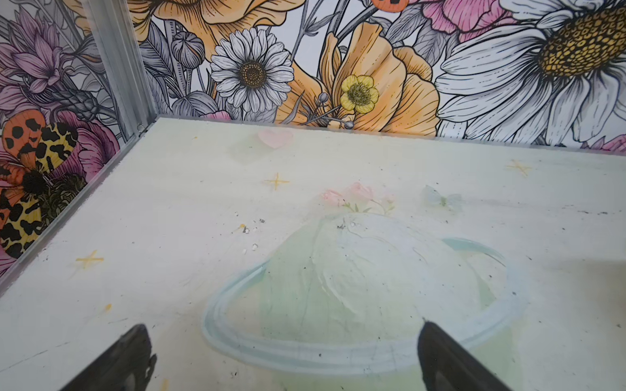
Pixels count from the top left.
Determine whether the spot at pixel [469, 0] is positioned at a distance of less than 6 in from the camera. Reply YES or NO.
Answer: NO
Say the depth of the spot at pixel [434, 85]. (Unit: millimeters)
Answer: Around 420 mm
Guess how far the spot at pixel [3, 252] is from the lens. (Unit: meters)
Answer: Around 0.252 m
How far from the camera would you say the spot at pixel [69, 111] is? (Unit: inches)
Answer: Around 12.3 in
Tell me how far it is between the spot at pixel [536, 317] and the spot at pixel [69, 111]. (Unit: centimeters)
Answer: Around 52.7 cm
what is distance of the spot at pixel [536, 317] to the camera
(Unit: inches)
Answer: Around 9.5 in
